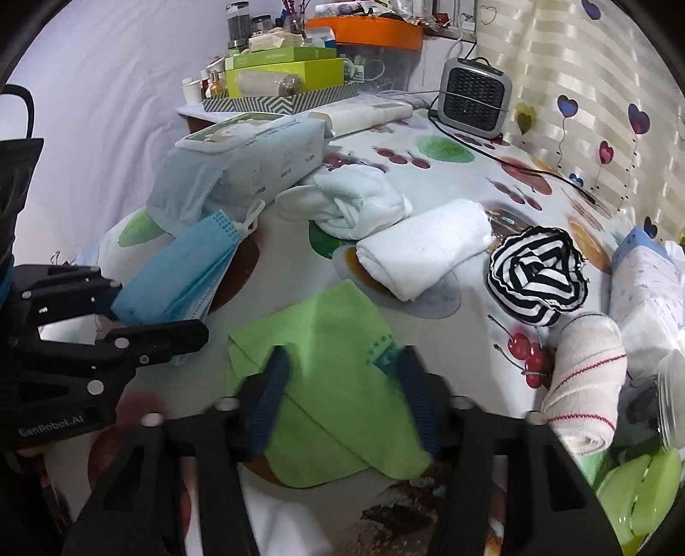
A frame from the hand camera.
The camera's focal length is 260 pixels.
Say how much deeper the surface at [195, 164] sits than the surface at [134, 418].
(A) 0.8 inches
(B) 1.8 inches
B
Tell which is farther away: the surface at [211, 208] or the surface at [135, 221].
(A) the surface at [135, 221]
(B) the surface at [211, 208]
A
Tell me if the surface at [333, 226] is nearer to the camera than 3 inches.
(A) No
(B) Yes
A
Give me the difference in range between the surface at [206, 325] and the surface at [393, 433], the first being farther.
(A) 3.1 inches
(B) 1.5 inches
B
